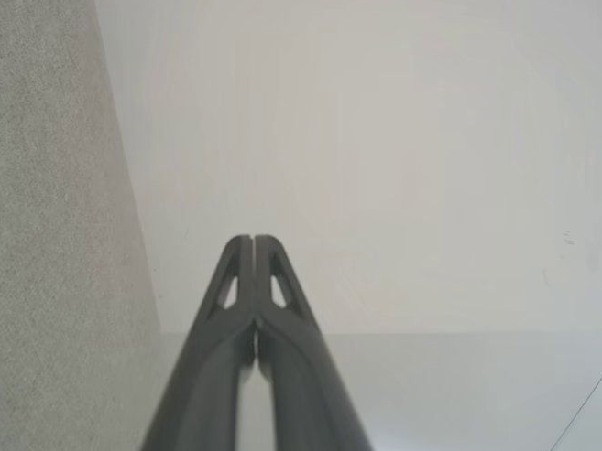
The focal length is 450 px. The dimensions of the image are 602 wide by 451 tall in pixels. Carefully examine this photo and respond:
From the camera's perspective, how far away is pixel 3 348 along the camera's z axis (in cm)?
21.8

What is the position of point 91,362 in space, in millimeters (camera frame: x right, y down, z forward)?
(-154, 101, 332)

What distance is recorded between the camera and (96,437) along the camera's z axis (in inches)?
13.66

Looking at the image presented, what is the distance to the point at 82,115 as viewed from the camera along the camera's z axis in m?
0.303

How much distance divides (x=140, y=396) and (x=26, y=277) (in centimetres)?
28.4

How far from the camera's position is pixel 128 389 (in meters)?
0.434

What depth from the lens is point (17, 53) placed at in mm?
216

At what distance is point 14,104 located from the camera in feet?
0.707

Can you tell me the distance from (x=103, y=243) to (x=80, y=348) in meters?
0.081

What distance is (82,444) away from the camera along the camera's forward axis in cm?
31.9

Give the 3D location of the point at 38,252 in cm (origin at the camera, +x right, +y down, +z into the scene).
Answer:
(-14.7, 1.5, 24.4)

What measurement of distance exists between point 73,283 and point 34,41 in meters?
0.155

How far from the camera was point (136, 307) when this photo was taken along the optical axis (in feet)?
1.491

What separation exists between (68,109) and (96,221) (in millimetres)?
93

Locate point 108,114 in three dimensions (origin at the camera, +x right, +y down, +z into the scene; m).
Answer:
(-0.163, -0.094, 0.365)

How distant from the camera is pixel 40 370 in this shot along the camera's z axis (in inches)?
10.07

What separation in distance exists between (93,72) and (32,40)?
10.1 centimetres

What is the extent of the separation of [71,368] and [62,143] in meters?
0.150
